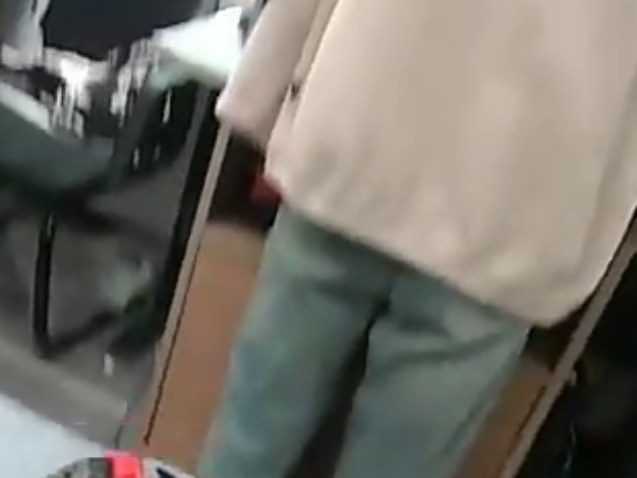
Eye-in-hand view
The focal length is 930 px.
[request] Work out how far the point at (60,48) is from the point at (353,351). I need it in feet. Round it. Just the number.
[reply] 5
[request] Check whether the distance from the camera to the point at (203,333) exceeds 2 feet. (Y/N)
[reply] Y.
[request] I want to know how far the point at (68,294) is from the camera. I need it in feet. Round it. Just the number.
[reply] 8
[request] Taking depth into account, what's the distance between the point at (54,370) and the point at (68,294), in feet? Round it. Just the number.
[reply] 1
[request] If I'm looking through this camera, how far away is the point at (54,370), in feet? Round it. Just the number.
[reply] 7
